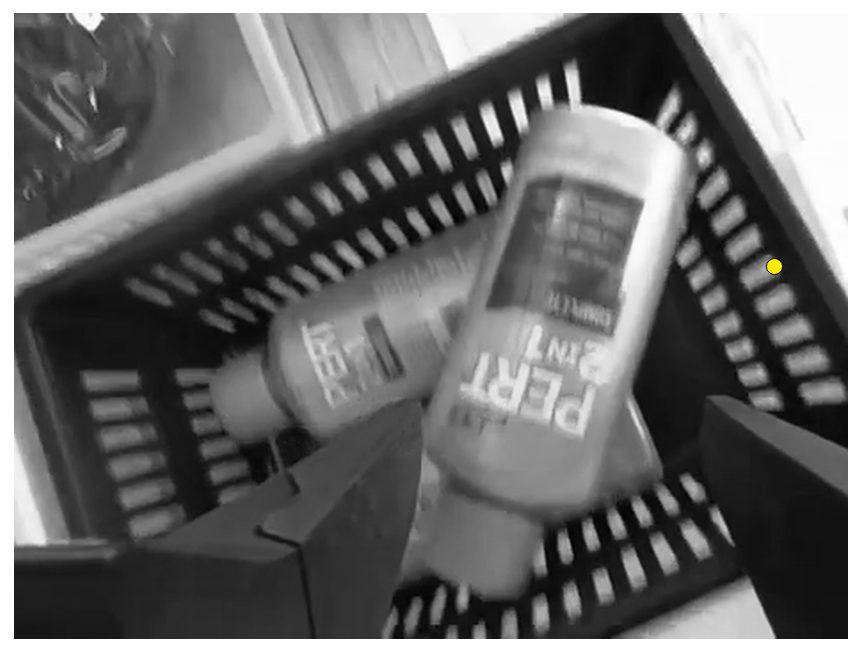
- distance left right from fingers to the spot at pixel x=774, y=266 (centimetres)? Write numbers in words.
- Right by four centimetres.
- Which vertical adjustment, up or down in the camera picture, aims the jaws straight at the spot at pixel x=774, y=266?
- Up.
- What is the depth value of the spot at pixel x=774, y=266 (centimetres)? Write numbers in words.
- Twelve centimetres.
